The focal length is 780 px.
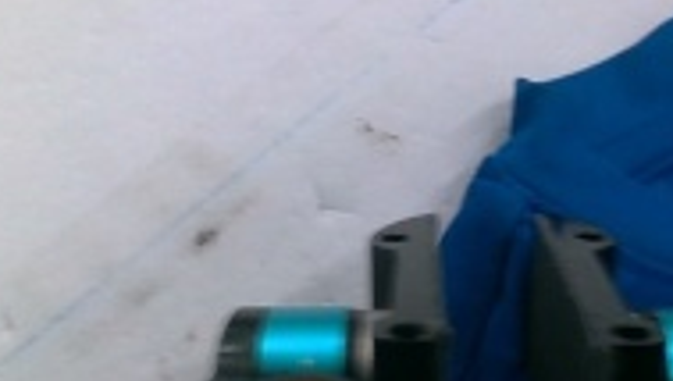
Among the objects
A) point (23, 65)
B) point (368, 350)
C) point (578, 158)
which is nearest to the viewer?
point (368, 350)

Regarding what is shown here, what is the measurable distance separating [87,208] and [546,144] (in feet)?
0.231

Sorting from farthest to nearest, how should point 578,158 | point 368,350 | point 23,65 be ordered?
point 23,65
point 578,158
point 368,350

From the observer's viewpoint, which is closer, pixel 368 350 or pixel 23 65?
pixel 368 350

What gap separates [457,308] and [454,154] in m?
0.034

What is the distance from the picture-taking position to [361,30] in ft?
0.458

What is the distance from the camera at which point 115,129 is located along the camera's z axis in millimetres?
129

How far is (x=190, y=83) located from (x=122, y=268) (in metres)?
0.034

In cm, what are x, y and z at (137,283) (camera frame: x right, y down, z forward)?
(-2.9, 1.4, 11.7)

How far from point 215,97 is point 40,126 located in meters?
0.027

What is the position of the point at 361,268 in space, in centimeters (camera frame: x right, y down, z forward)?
(0.4, 1.2, 11.9)

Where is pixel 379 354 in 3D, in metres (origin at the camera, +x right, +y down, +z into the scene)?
(0.004, 0.016, 0.076)

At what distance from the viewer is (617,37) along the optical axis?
0.140 metres

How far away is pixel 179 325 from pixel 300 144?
0.035 meters

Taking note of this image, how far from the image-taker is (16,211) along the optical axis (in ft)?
0.402

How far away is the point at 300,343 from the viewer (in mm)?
83

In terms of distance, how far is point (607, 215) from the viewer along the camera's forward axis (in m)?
0.109

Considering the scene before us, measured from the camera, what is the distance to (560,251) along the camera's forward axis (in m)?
0.091

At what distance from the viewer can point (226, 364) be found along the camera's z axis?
0.273 ft

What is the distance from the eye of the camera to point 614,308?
0.079 metres

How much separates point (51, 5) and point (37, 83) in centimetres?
1.6

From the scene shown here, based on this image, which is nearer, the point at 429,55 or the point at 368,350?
the point at 368,350

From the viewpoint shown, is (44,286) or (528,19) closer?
(44,286)
